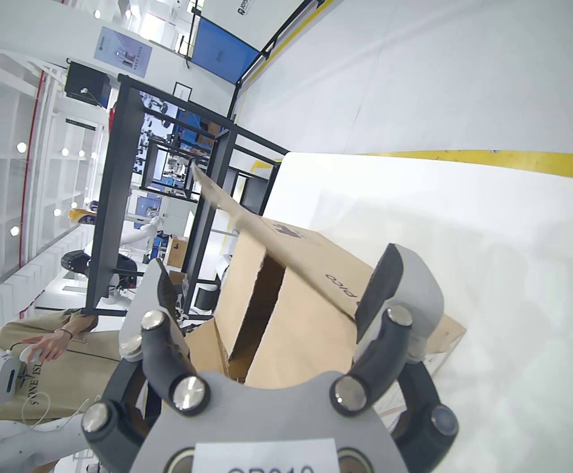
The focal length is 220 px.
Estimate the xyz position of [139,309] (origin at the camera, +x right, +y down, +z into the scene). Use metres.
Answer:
(-0.058, 0.029, 0.086)

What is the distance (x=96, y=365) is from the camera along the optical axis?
0.759m

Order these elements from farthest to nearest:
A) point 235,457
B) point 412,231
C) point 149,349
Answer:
point 412,231 > point 149,349 > point 235,457

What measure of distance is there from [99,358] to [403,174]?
1136 mm

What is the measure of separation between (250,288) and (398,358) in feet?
0.923

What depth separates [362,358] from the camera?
2.55 inches

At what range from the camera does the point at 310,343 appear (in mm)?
190

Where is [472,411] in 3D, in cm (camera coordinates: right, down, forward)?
(18.3, 16.9, 19.5)

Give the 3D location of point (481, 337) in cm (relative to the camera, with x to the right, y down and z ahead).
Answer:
(19.5, 9.9, 20.4)

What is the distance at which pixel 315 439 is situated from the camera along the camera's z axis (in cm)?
4.8

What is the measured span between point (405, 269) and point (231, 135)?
0.730m

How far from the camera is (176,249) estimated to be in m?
1.730

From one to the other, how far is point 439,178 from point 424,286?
0.255 meters

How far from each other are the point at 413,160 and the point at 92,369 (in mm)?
1147

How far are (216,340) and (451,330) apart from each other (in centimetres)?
35.7

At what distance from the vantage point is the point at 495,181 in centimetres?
21.6

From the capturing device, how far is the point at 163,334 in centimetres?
7.1

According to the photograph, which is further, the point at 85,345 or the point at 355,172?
the point at 85,345

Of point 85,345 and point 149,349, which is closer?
point 149,349

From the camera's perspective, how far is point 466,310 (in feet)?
0.722

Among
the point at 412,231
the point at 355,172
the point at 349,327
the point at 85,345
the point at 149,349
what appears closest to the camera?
the point at 149,349

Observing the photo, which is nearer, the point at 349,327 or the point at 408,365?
the point at 408,365

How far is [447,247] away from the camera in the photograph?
0.247 metres
